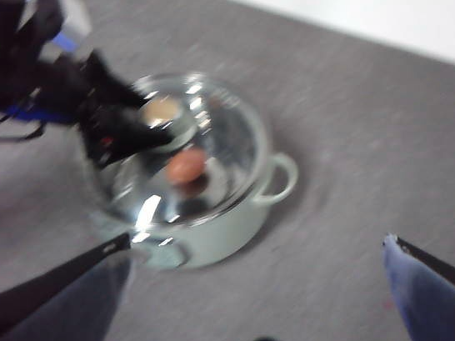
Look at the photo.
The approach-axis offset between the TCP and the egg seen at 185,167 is 0.320 m.
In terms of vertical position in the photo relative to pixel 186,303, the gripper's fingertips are further up.
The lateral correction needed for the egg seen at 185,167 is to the left.
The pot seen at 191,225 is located 0.277 m from the end effector's fingertips.
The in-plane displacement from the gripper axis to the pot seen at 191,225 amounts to 0.072 m to the left and 0.126 m down.
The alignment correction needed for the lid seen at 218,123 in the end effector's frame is 0.059 m to the left and 0.061 m down.
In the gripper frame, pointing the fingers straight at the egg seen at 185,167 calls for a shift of 0.091 m to the left and 0.092 m down.
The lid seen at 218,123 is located 0.424 m from the end effector's fingertips.
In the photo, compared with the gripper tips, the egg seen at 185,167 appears higher.
